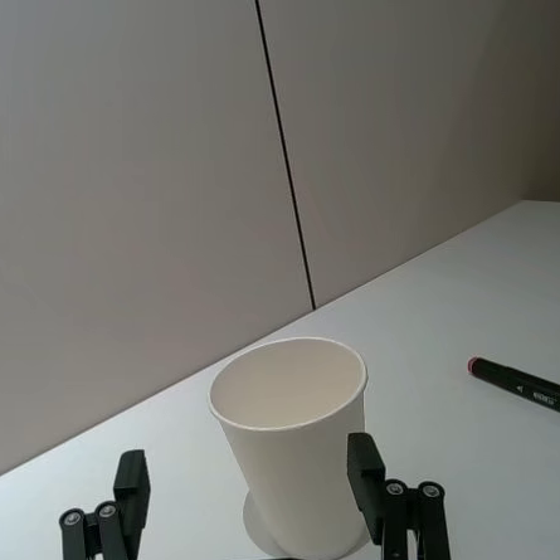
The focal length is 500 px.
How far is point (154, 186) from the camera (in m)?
0.46
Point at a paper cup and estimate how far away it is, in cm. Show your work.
Pixel: (285, 402)
Endpoints: (285, 550), (288, 339)
Size in pixels = sqrt((288 - 285)**2 + (550 - 339)**2) = 211 px
True size ~ 12.3 cm
Depth = focal length * true size / size in pixels = 500 * 12.3 / 211 = 29.1 cm
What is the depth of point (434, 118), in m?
0.63
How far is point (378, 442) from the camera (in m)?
0.37
